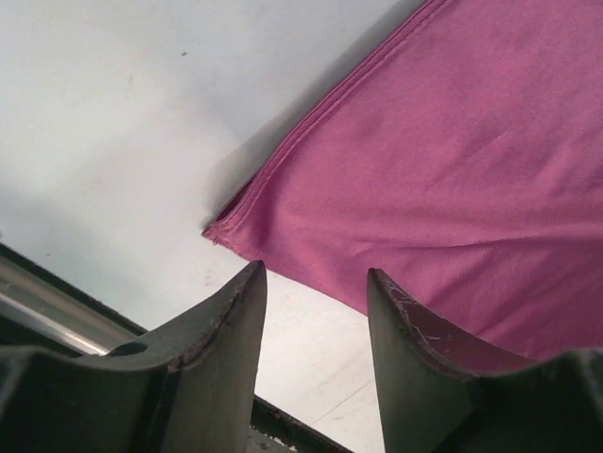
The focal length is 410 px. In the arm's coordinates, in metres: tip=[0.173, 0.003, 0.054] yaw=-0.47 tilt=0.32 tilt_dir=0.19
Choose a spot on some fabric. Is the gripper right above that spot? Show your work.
Fabric: at (495, 169)
Where the gripper would land: (288, 203)
Offset right in the image ≈ 0.107 m
Offset up in the image ≈ 0.001 m
Image right, in the arm's axes = (cos(yaw), sin(yaw)) = (cos(-0.47), sin(-0.47)) = (0.892, -0.453)
Image up, in the arm's axes = (-sin(yaw), cos(yaw)) = (0.453, 0.892)
Move = offset right × image right + offset up × image up = 0.107 × (0.892, -0.453) + 0.001 × (0.453, 0.892) = (0.096, -0.048) m
Target = tip + move = (0.173, 0.003) + (0.096, -0.048) = (0.269, -0.045) m
Distance to move = √(0.096² + (-0.048)²) = 0.107 m
Lined up (within 0.02 m)? 0.107 ≥ 0.02, so no
